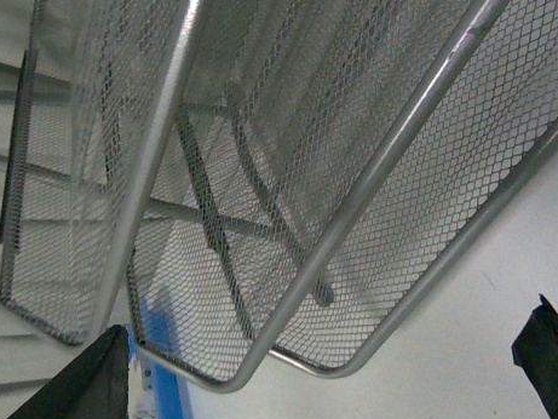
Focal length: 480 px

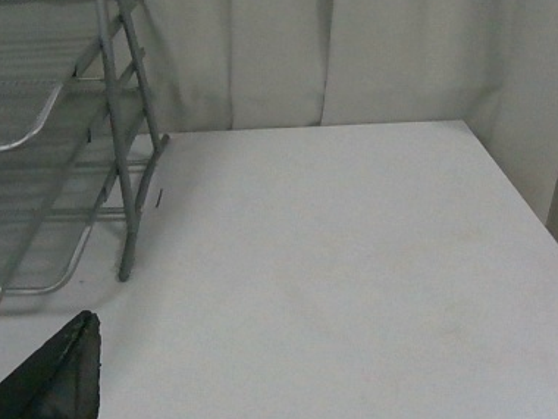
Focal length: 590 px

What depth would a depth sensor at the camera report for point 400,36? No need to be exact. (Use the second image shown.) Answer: 27 inches
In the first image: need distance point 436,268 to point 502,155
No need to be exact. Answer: 2 inches
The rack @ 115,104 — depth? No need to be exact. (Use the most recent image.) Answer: 20 inches
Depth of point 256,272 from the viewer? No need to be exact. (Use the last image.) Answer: 21 inches
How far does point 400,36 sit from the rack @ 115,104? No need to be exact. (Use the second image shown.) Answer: 15 inches
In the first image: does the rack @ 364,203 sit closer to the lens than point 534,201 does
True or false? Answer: true
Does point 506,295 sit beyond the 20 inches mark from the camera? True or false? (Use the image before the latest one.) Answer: false
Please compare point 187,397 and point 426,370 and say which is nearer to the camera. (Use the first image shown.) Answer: point 426,370
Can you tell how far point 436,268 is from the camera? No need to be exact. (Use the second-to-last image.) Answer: 8 inches
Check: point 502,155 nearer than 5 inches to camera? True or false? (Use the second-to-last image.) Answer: false
